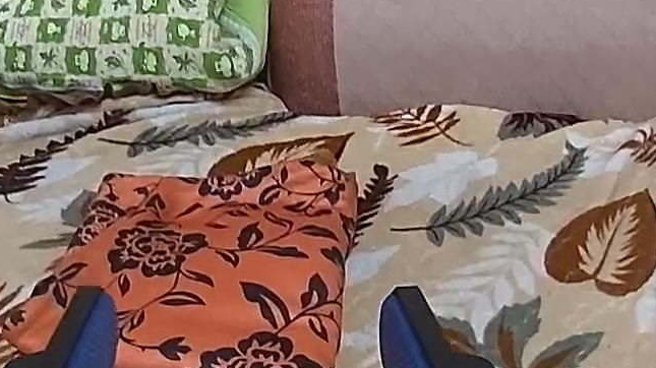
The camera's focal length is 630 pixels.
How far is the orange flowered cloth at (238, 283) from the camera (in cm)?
48.4
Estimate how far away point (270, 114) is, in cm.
81.2
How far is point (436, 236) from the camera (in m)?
0.558
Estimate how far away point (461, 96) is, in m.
0.773
